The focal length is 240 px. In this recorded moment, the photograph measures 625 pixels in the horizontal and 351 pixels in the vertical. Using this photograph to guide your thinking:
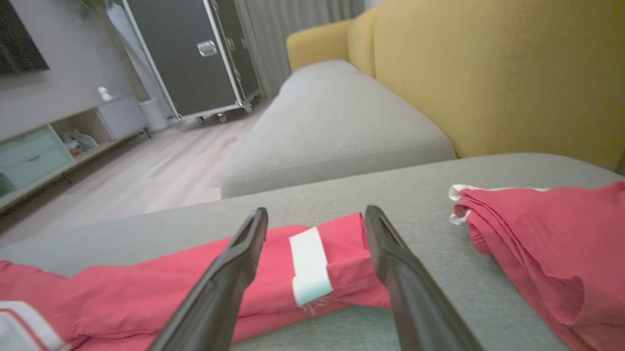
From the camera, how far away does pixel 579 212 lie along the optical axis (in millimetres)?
162

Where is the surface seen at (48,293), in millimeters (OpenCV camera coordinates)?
(-232, 87, 197)

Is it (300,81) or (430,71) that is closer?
(430,71)

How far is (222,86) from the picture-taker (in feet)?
7.628

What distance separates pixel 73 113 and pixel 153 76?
5.081 feet

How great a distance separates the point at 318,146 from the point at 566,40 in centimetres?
44.8

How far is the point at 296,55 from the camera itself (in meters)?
2.420

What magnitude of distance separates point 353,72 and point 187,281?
156.1 centimetres

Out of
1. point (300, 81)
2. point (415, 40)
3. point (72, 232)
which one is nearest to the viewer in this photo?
point (72, 232)

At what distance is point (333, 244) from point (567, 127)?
51.5 cm

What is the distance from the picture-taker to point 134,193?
145.6 centimetres

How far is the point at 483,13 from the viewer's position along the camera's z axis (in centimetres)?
40.5

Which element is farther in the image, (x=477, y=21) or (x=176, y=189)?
(x=176, y=189)

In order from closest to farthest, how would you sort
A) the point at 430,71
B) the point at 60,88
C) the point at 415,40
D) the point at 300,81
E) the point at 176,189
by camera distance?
the point at 430,71 < the point at 415,40 < the point at 176,189 < the point at 300,81 < the point at 60,88

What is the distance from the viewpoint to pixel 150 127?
285.5 centimetres

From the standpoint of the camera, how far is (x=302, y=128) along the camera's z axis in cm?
64.0

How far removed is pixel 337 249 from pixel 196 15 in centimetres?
262.3

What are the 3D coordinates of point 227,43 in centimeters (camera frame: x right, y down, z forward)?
(-81.5, -145.6, 226.9)

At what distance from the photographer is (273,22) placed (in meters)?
2.975

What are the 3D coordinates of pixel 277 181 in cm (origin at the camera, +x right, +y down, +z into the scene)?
(-8.0, -3.0, 53.6)

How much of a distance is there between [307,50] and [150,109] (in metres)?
1.937

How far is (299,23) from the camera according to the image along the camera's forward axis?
297.4cm

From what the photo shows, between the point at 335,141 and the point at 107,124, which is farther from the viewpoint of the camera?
the point at 107,124
